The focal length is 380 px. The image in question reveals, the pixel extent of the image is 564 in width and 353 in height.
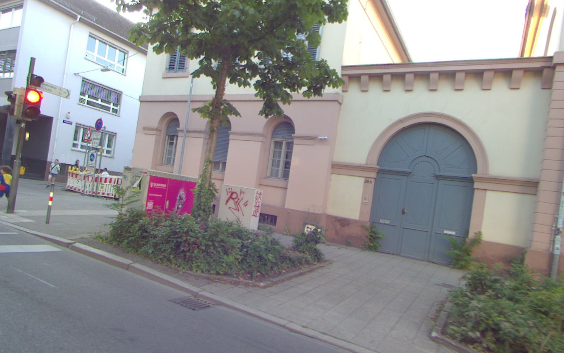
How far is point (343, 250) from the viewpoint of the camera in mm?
10990

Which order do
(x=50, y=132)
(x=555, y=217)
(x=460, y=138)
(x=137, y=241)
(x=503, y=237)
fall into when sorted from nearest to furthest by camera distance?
(x=137, y=241)
(x=555, y=217)
(x=503, y=237)
(x=460, y=138)
(x=50, y=132)

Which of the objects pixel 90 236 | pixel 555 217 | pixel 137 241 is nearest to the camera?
pixel 137 241

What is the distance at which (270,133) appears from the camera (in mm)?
13570

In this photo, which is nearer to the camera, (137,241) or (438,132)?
(137,241)

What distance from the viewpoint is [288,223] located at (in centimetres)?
1238

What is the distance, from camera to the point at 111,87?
89.6ft

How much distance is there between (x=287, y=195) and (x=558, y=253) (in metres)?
7.30

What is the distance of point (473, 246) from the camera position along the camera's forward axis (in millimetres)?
10243

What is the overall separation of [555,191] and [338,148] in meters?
5.76

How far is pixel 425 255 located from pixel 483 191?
90.3 inches

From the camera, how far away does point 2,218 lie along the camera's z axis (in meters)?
8.72

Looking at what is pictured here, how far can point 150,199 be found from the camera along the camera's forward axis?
8384mm

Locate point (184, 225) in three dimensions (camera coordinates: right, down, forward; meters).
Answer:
(-1.72, 0.82, 6.47)

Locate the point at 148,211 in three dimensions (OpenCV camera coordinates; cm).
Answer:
(-297, 74, 816)

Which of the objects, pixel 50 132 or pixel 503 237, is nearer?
pixel 503 237

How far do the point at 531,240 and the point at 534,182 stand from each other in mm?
1418

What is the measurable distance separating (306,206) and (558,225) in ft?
21.3

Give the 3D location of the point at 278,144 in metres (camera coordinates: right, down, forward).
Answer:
(-0.15, -1.13, 13.93)

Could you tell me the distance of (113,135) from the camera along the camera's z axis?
27.9m

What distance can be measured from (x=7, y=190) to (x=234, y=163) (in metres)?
6.99

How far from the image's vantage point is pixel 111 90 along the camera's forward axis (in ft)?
90.0

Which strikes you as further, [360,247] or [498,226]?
[360,247]
